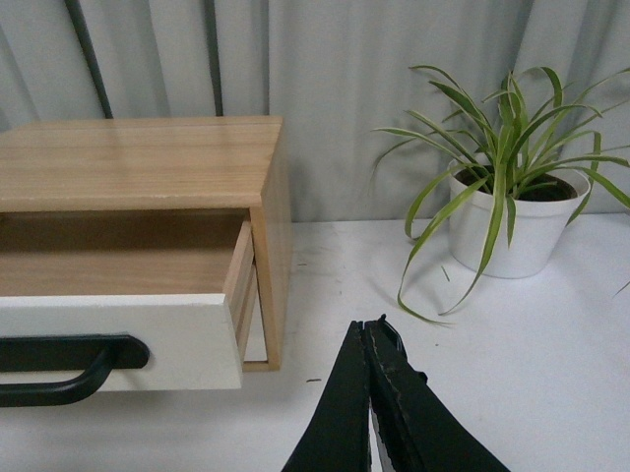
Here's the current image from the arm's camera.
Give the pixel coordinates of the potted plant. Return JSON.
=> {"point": [507, 221]}
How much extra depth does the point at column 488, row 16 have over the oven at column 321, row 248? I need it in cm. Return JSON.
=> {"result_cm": null}
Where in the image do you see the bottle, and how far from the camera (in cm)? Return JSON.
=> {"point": null, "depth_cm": null}
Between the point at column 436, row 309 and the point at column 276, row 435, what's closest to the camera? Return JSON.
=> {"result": "point at column 276, row 435"}
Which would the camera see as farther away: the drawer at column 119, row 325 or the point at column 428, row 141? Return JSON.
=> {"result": "point at column 428, row 141"}
